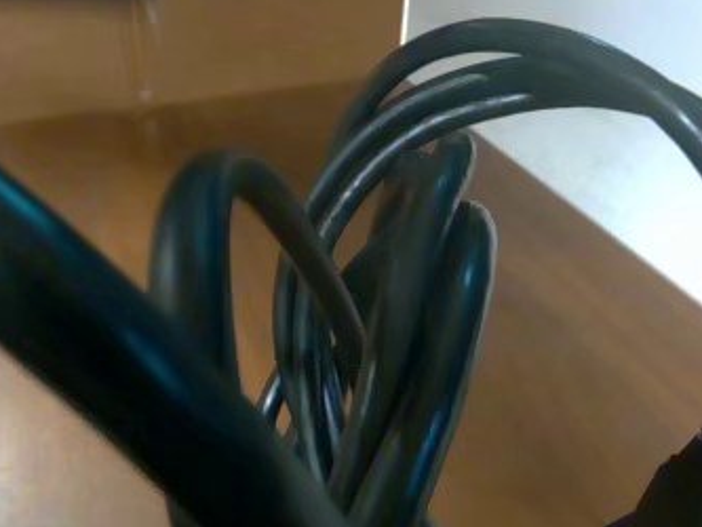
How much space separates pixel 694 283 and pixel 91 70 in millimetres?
805

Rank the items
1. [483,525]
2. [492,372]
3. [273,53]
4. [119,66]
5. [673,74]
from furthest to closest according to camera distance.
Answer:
1. [273,53]
2. [119,66]
3. [673,74]
4. [492,372]
5. [483,525]

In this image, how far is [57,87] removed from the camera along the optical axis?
0.94 metres

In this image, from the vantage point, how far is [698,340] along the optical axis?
629mm

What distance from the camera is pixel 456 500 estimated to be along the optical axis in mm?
479

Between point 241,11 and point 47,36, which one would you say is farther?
point 241,11

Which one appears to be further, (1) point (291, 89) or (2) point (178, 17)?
(1) point (291, 89)

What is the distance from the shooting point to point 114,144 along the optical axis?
91.0 centimetres

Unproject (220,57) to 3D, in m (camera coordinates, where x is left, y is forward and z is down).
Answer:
(0.193, 1.015, -0.304)

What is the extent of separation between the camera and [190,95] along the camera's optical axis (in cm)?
103.0

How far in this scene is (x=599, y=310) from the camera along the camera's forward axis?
662mm

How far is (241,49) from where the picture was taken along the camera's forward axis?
102.1 cm

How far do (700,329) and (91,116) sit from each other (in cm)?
82.1

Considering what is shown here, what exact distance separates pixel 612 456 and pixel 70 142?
75.7 cm

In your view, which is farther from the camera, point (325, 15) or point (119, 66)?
point (325, 15)

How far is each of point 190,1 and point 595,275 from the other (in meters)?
0.66

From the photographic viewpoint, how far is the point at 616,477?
0.50 meters

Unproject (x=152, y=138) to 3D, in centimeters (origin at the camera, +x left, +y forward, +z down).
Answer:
(26.6, 92.6, -16.9)

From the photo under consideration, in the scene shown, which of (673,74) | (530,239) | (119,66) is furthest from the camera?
(119,66)

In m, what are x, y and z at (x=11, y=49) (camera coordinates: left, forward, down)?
(0.441, 0.893, -0.279)

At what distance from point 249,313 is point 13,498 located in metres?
0.24

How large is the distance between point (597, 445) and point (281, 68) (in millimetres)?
759

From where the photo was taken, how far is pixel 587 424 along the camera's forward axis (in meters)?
0.54
